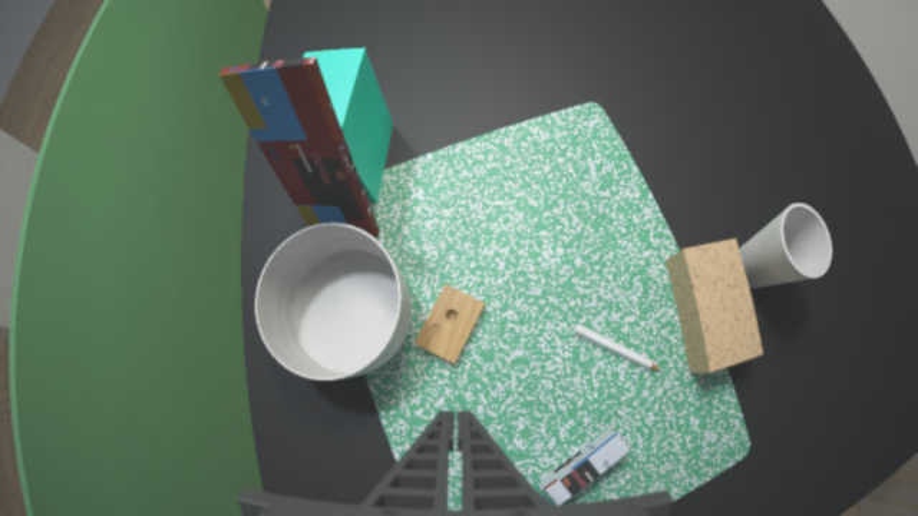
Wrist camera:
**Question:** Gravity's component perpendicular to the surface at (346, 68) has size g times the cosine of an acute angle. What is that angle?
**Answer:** 0 deg.

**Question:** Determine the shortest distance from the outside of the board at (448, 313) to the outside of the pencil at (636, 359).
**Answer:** 8.8 cm.

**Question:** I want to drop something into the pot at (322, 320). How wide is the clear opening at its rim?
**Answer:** 13.1 cm.

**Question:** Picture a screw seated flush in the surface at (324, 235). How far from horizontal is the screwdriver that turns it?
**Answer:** 1 deg.

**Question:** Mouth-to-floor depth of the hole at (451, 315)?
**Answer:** 0.9 cm.

